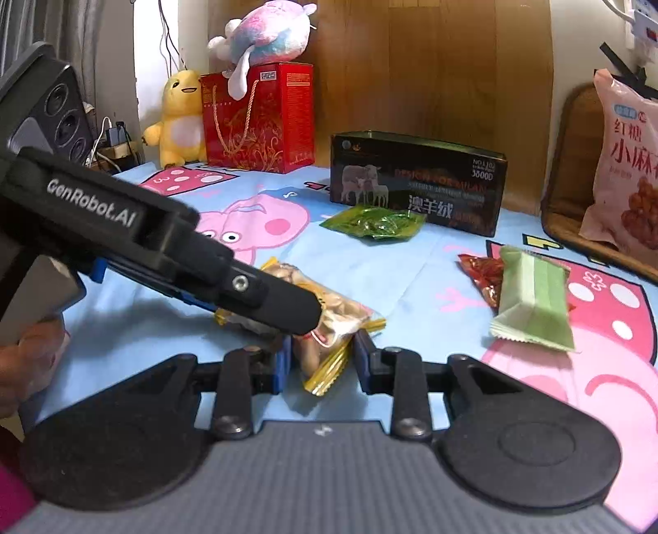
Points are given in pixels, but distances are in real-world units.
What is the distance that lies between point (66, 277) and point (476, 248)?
0.994 ft

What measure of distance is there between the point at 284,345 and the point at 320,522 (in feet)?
0.283

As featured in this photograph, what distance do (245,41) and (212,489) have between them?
533 millimetres

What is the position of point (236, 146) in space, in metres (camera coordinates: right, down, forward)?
(-0.160, -0.222, 0.527)

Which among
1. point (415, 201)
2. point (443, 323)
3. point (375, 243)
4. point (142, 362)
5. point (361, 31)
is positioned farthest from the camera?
point (361, 31)

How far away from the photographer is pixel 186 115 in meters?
0.523

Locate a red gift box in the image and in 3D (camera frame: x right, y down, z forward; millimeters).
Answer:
(259, 119), at (-108, -250, 475)

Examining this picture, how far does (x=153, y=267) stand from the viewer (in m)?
0.063

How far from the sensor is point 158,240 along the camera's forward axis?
0.064 meters

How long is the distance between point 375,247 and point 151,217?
0.220 metres

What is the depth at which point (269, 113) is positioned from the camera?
0.460 m

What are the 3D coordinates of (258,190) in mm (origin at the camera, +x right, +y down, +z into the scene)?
(-87, -103, 403)

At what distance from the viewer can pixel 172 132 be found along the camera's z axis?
0.535 m

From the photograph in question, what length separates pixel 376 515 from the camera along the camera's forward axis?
0.113ft

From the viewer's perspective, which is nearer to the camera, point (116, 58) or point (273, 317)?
point (273, 317)

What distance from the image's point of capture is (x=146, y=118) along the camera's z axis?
0.668 m

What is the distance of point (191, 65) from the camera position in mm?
649

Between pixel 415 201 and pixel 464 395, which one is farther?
pixel 415 201
